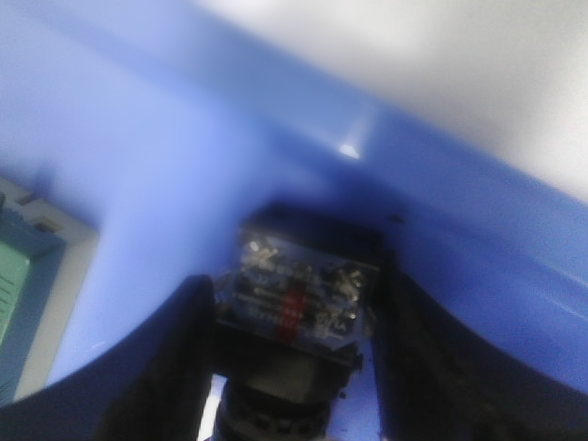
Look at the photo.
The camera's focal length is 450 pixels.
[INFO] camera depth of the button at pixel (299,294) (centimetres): 10.7
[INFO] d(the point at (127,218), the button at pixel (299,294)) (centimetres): 6.4
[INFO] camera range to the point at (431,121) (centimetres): 11.3
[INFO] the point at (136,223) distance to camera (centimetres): 14.0
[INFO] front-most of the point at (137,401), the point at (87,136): point at (137,401)
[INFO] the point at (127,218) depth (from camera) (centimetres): 14.0
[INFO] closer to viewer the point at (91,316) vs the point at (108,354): point at (108,354)
